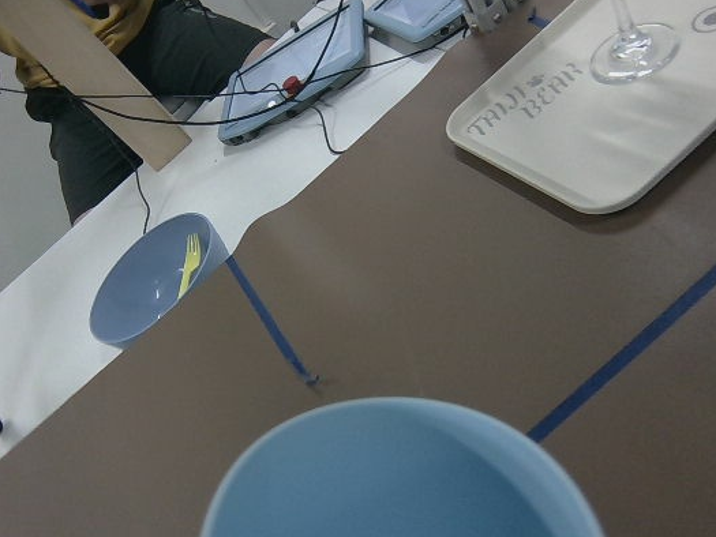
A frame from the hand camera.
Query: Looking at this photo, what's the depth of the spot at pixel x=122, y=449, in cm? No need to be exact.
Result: 58
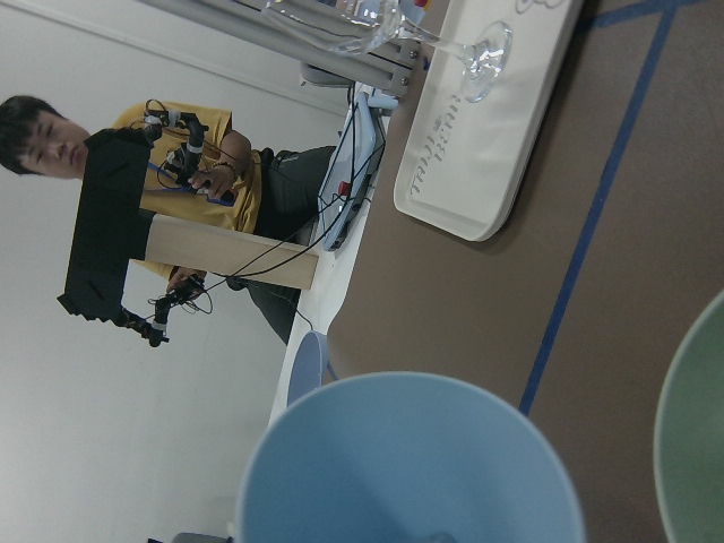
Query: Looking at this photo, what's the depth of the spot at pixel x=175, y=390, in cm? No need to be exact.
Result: 261
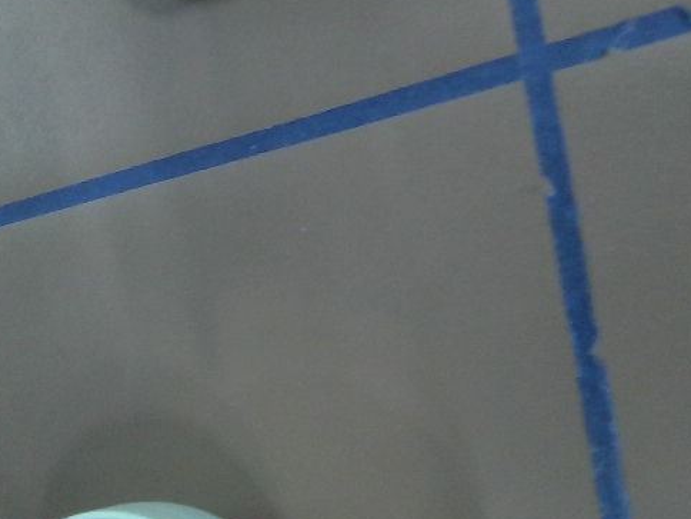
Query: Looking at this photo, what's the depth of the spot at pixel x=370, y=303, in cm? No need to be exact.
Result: 26
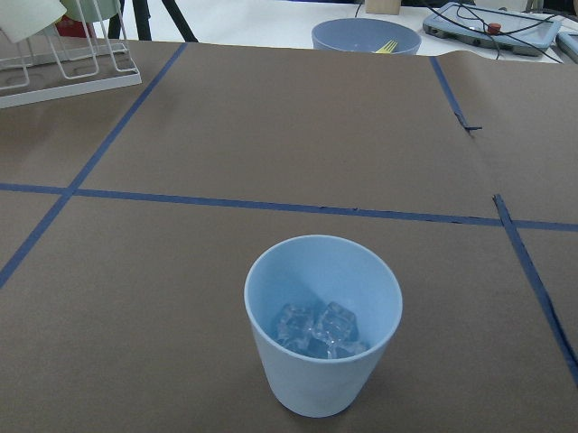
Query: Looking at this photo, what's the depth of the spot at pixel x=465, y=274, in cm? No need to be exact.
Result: 33
